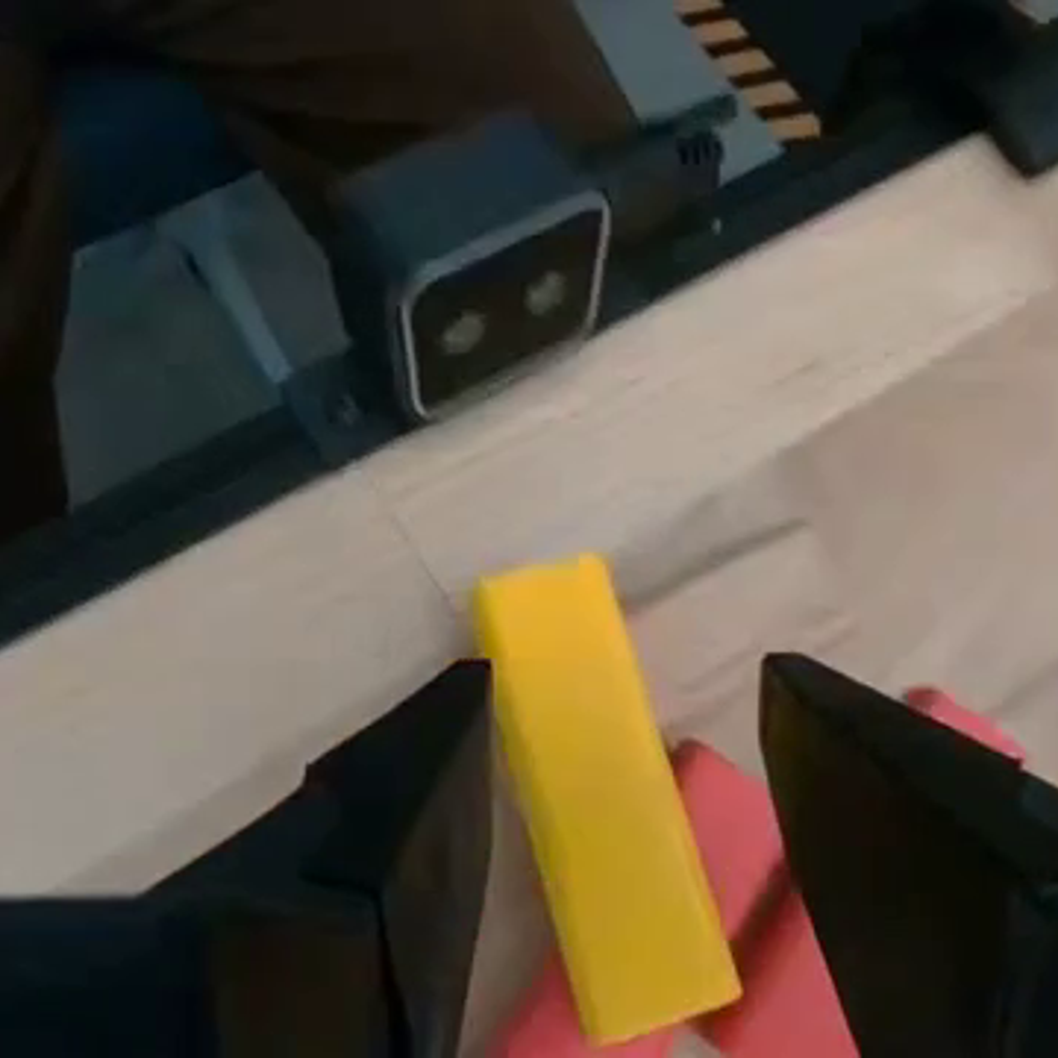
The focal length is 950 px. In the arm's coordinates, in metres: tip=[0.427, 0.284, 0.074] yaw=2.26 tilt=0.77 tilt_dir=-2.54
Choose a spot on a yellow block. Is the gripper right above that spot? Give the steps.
Yellow block: at (598, 792)
Going straight down, the gripper lands at: (582, 757)
Offset right in the picture ≈ 0.003 m
Offset up in the picture ≈ -0.005 m
Picture right, in the arm's axes = (cos(yaw), sin(yaw)) = (cos(2.26), sin(2.26)) = (-0.636, 0.772)
Picture up, in the arm's axes = (-sin(yaw), cos(yaw)) = (-0.772, -0.636)
Move = offset right · picture right + offset up · picture up = 0.003 · (-0.636, 0.772) + (-0.005) · (-0.772, -0.636) = (0.002, 0.005) m
Goal = tip + move = (0.427, 0.284) + (0.002, 0.005) = (0.429, 0.289) m
Distance to move = √(0.002² + 0.005²) = 0.005 m
Lined up (within 0.02 m)? 0.005 < 0.02, so yes
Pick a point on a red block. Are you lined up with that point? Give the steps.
Red block: at (762, 871)
Going straight down, the gripper lands at: (582, 757)
Offset right in the picture ≈ 0.031 m
Offset up in the picture ≈ -0.015 m
Picture right, in the arm's axes = (cos(yaw), sin(yaw)) = (cos(2.26), sin(2.26)) = (-0.636, 0.772)
Picture up, in the arm's axes = (-sin(yaw), cos(yaw)) = (-0.772, -0.636)
Move = offset right · picture right + offset up · picture up = 0.031 · (-0.636, 0.772) + (-0.015) · (-0.772, -0.636) = (-0.008, 0.033) m
Goal = tip + move = (0.427, 0.284) + (-0.008, 0.033) = (0.419, 0.317) m
Distance to move = √((-0.008)² + 0.033²) = 0.034 m
Lined up (within 0.02 m)? 0.034 ≥ 0.02, so no
